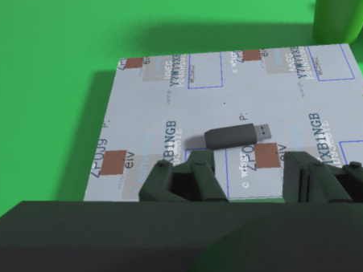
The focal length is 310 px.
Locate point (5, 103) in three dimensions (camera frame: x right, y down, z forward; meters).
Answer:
(-0.184, -0.035, 0.338)

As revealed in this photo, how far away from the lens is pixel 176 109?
27.8cm

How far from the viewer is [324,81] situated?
273 millimetres

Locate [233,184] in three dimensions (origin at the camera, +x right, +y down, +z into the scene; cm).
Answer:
(3.8, 3.5, 22.9)

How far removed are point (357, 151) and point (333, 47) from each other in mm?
123

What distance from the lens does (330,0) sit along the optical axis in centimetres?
27.7

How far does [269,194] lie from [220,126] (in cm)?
7.2

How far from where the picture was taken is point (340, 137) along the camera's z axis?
0.237 meters

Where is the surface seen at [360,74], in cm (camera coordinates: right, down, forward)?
(16.6, -5.7, 27.1)

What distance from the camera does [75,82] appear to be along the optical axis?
34.3cm

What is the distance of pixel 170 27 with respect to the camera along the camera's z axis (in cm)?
37.9

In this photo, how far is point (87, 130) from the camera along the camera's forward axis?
0.301 meters

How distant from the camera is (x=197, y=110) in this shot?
274 millimetres

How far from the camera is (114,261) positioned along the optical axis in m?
0.062

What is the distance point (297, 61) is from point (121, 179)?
0.198m
